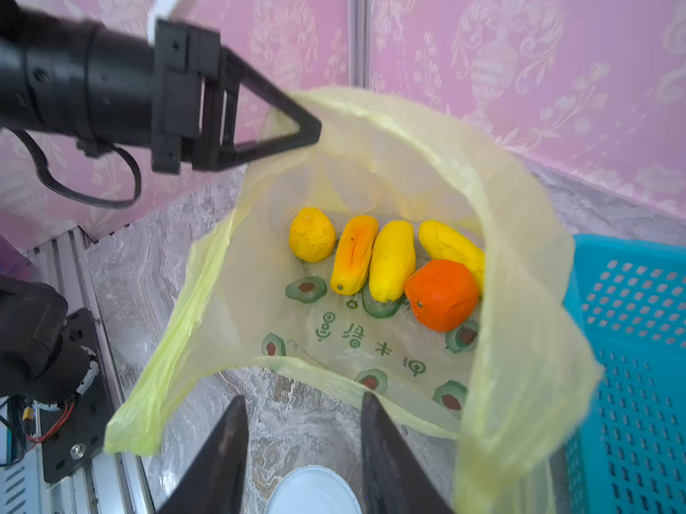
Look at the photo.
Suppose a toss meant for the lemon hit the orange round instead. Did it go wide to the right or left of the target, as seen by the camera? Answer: right
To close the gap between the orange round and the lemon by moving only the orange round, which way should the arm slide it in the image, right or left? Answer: left
